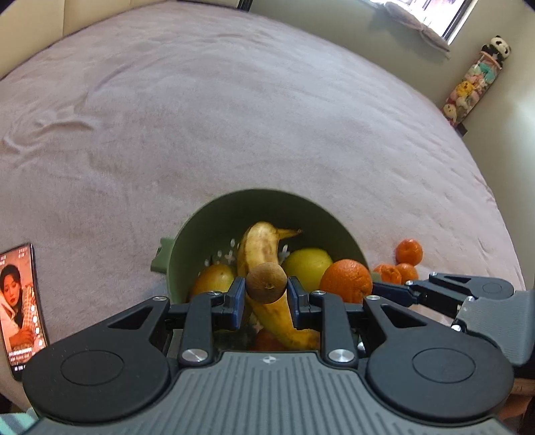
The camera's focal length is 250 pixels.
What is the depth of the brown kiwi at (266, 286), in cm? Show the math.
Real size ≈ 2.5 cm
Edges: (266, 262), (266, 303)
Size in the image = 303 - 262 = 41 px
Distance from the camera = focal length × real size / size in the image = 250 × 2.5 / 41 = 15.2 cm
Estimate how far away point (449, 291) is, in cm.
15.2
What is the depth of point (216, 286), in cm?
21.7
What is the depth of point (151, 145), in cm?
34.5
